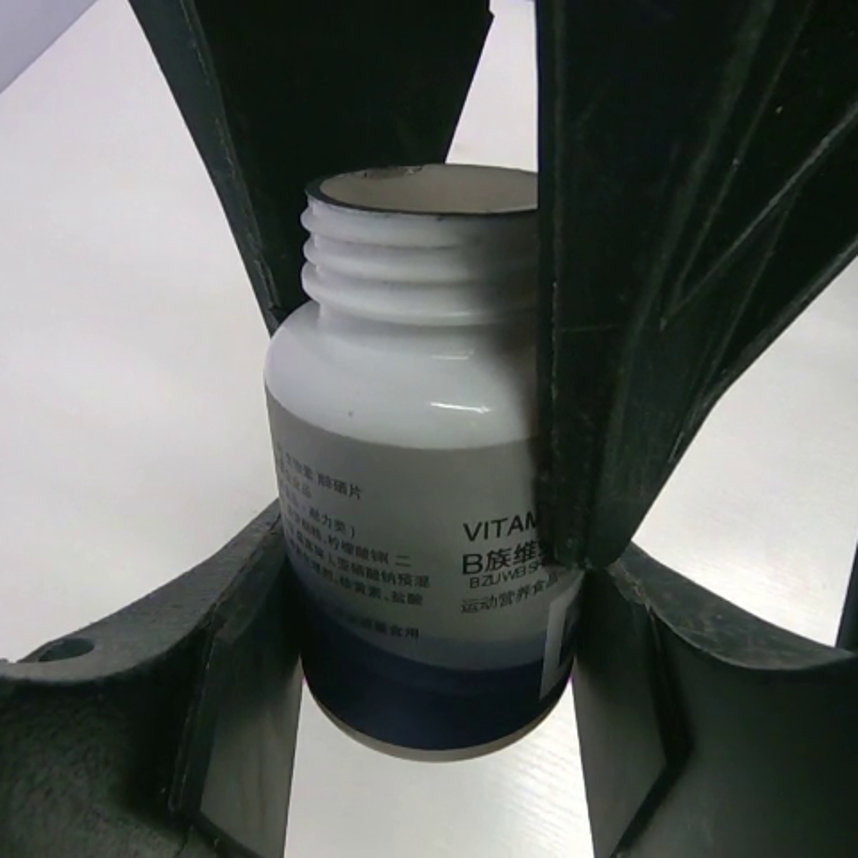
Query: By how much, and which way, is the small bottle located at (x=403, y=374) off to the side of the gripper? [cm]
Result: 0.3 centimetres to the left
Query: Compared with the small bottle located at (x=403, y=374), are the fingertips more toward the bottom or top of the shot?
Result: bottom
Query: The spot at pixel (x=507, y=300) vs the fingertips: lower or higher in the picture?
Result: higher
